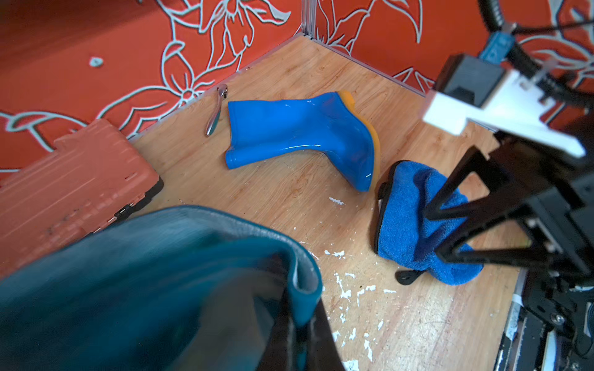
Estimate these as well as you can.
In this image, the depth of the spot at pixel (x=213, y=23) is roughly 19.2 in.
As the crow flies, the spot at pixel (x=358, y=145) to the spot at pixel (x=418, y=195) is 5.2 in.
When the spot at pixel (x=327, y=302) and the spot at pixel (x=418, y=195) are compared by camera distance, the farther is the spot at pixel (x=418, y=195).
